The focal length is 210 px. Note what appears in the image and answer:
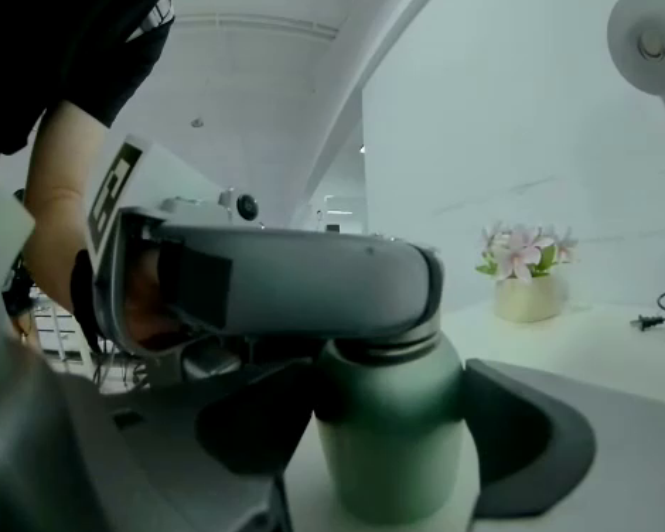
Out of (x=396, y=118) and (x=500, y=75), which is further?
(x=396, y=118)

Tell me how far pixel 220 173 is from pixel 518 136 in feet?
19.513

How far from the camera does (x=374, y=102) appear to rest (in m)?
1.146

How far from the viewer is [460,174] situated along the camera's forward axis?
58.3cm

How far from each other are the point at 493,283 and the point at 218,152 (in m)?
5.466

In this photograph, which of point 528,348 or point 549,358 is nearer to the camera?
point 549,358

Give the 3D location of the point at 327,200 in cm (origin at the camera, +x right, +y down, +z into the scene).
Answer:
(-15.1, -159.3, 510.7)

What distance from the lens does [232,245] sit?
5.5 cm

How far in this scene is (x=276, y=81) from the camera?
2659 mm

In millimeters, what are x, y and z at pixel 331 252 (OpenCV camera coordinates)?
(0, -3, 52)

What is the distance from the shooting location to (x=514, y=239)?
264 millimetres

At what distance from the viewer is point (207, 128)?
11.673 feet

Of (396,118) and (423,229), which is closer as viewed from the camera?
(423,229)

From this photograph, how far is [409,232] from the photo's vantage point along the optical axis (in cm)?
90.4

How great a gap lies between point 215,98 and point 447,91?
12.756ft

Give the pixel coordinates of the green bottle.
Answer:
(388, 464)

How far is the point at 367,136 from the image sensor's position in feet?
4.199

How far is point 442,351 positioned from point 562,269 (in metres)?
0.510
